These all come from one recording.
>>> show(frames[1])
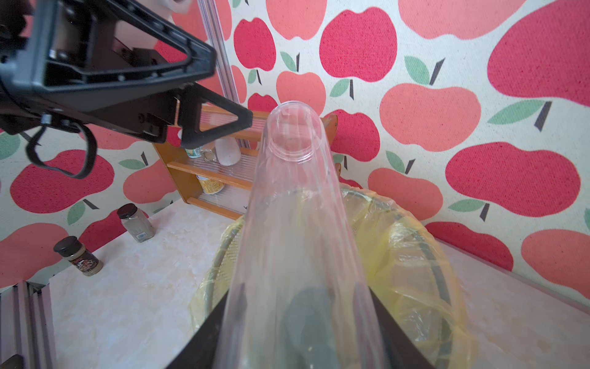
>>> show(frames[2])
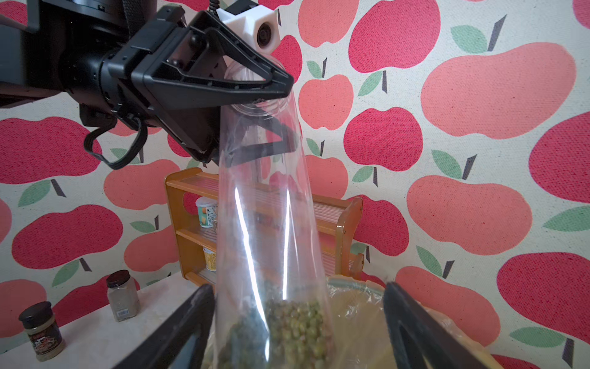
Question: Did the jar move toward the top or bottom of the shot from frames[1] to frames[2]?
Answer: bottom

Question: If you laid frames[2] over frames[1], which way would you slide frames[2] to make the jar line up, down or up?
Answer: up

